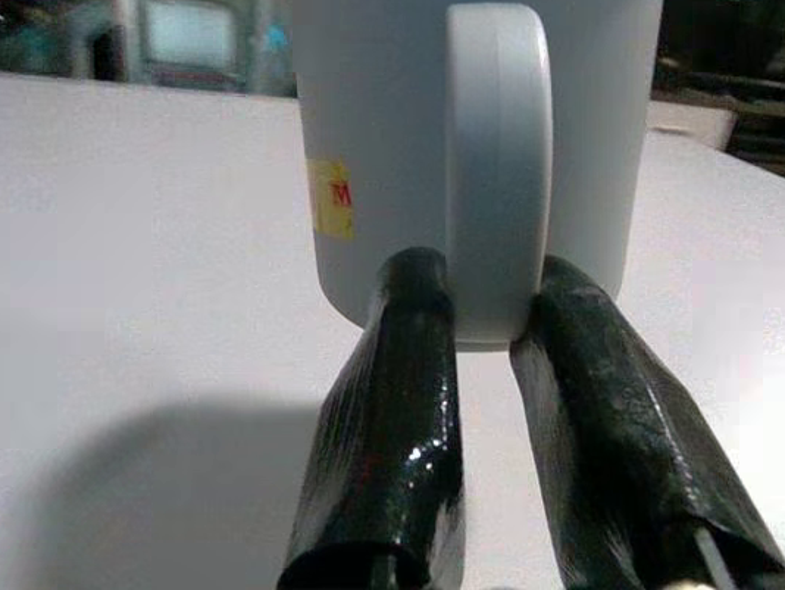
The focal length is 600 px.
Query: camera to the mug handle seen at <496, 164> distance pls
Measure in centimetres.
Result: 7.8 cm.
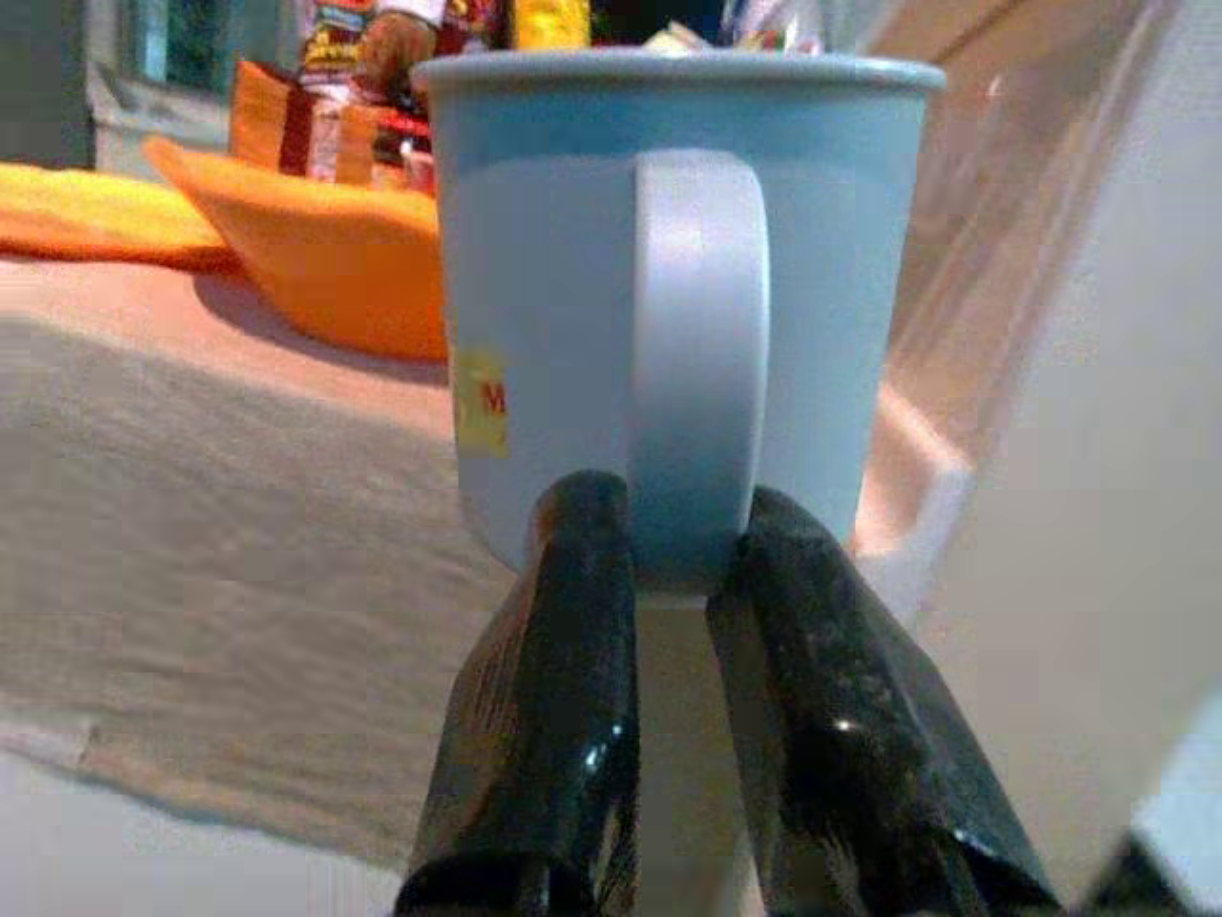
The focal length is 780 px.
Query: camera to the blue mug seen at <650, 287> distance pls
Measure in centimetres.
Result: 8.2 cm.
